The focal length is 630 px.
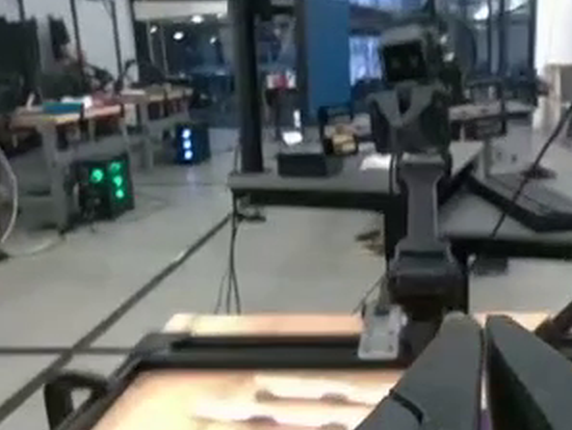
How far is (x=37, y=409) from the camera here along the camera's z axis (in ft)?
7.816

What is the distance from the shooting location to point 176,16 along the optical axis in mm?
5380

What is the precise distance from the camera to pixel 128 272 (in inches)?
144.51

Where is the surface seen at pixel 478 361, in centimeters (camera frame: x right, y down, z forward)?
(2.7, 2.1, 8.4)

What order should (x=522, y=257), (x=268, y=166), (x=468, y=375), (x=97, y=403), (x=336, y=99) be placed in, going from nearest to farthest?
(x=468, y=375), (x=97, y=403), (x=522, y=257), (x=336, y=99), (x=268, y=166)

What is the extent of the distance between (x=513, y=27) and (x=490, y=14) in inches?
9.41

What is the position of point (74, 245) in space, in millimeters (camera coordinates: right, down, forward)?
(-1280, 196, 4235)

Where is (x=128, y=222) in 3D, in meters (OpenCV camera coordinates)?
(-1.059, 0.057, 4.661)

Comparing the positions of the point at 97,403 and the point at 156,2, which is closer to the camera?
the point at 97,403

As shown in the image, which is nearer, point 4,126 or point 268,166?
point 268,166

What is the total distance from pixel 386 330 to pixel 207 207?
415.7 centimetres

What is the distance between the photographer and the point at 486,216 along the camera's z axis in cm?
119.4

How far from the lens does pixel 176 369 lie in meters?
0.834

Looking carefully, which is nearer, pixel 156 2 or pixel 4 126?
pixel 4 126

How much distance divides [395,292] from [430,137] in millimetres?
268

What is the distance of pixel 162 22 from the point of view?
5.435 meters

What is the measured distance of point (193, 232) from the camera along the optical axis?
4334mm

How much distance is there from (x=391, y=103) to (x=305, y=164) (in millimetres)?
728

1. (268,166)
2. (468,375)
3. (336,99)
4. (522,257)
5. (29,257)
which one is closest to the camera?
(468,375)

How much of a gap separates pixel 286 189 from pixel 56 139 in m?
3.551

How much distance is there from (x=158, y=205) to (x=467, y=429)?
5.113 meters

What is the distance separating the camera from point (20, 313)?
10.642 feet

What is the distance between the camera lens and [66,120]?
4.309 metres
